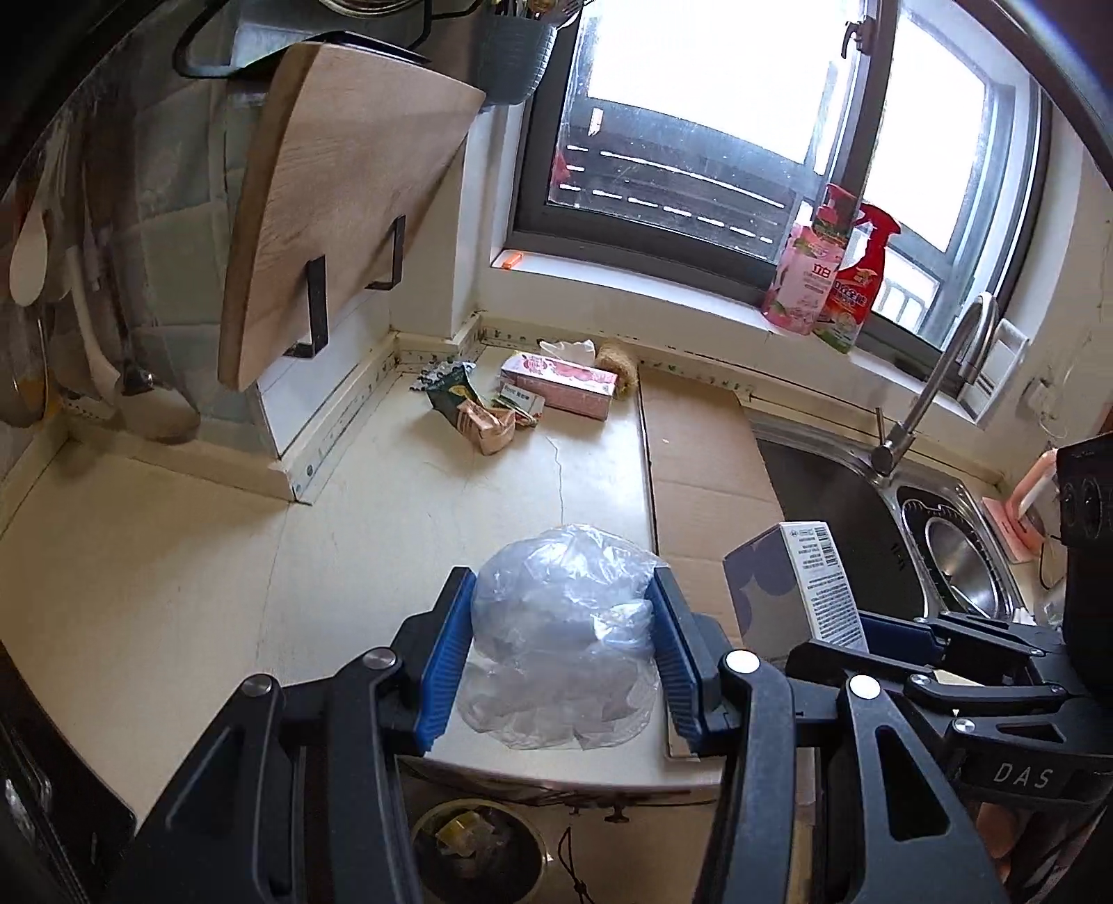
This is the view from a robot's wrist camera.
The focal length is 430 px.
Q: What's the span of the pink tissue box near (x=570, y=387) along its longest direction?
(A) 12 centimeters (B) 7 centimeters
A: A
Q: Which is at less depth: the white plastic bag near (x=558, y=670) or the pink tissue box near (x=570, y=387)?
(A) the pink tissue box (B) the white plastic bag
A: B
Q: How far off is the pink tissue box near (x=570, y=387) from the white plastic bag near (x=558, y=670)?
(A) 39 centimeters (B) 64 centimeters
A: A
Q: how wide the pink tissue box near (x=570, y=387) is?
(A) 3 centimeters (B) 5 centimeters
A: B
